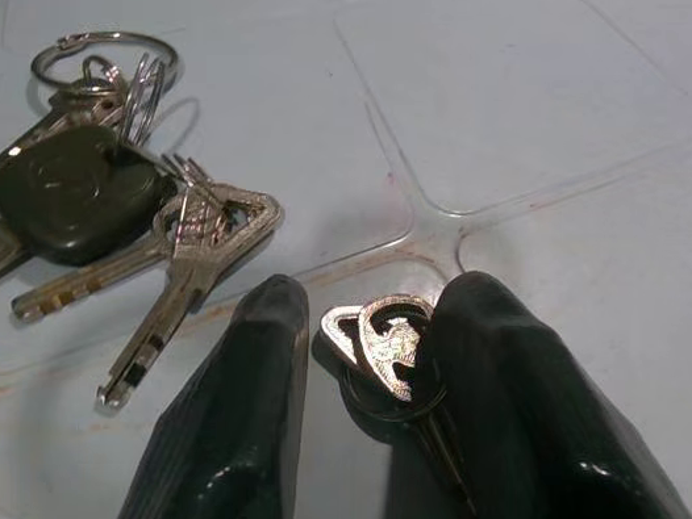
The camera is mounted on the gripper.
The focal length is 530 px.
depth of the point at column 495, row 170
~144 millimetres.
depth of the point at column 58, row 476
~92 millimetres.
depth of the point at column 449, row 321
~102 millimetres.
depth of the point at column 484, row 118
~158 millimetres.
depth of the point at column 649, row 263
~126 millimetres.
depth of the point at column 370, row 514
~90 millimetres.
